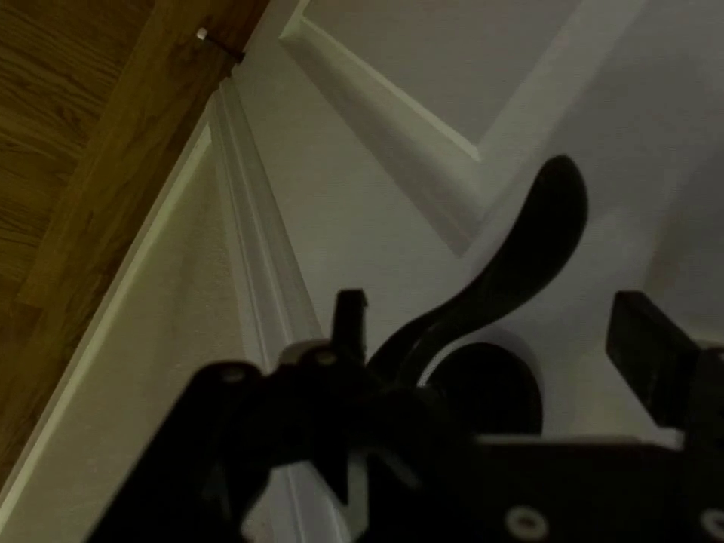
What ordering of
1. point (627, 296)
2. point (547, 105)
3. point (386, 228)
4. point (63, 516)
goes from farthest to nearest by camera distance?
point (63, 516)
point (386, 228)
point (547, 105)
point (627, 296)

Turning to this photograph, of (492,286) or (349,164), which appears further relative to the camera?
(349,164)

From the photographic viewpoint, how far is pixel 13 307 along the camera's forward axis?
1.123 metres

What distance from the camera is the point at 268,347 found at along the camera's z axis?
0.395 metres

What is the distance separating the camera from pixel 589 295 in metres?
0.217

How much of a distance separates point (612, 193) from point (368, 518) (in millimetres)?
183

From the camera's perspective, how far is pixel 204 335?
22.52 inches

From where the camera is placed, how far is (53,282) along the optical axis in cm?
112.0

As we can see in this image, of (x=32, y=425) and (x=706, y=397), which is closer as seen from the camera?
(x=706, y=397)

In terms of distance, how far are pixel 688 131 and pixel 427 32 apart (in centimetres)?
25.7

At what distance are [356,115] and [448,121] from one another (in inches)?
5.69

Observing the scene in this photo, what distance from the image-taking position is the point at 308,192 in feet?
1.619

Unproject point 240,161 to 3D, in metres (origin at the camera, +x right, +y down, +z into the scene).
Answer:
(-0.149, -0.136, 0.688)

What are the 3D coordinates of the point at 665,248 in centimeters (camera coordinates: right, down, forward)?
(11.3, -0.9, 20.0)

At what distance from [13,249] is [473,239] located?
105.2 centimetres

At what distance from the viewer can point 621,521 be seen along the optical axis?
0.254 feet

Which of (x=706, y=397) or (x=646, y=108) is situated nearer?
(x=706, y=397)

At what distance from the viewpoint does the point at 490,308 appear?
0.643ft

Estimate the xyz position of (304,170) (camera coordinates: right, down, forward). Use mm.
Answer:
(-54, -95, 523)

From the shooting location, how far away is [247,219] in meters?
0.565

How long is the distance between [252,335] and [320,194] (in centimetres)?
13.2

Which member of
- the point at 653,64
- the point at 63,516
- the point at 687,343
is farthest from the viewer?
the point at 63,516

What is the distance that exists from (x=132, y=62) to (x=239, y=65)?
0.579 feet
